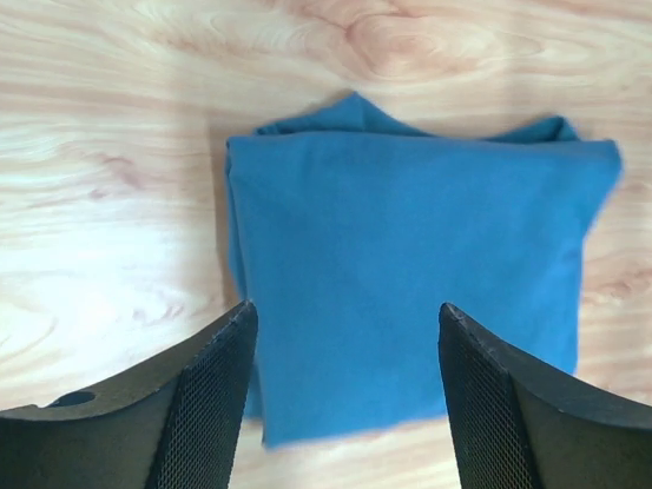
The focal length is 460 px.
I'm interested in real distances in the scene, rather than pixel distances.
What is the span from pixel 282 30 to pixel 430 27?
99mm

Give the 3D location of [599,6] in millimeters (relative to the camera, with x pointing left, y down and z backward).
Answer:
(-205, -178, -334)

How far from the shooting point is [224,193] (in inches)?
11.26

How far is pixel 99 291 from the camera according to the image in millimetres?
277

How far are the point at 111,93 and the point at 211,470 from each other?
225 millimetres

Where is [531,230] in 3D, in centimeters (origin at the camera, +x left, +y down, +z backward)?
(-14.7, -1.0, -32.2)

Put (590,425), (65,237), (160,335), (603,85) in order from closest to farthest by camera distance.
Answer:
(590,425), (65,237), (160,335), (603,85)

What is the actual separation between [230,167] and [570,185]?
232mm

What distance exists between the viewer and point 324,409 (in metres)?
0.29

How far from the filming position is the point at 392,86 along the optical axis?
30.2 centimetres

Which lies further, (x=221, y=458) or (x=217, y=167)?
(x=217, y=167)

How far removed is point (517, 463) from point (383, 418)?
25.6cm

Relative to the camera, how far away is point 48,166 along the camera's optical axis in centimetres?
25.7

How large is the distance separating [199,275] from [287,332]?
0.07m

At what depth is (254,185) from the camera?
0.860 ft

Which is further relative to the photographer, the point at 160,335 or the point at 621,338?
the point at 621,338

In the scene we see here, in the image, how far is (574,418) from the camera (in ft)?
0.19

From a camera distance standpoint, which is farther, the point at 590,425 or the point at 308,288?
the point at 308,288

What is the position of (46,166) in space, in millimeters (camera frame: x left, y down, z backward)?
(152, -42, -256)

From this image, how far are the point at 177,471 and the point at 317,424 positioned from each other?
0.23 m

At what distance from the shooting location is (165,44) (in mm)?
260

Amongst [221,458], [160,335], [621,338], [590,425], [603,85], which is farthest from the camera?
[621,338]

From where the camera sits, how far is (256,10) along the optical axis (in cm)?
27.0
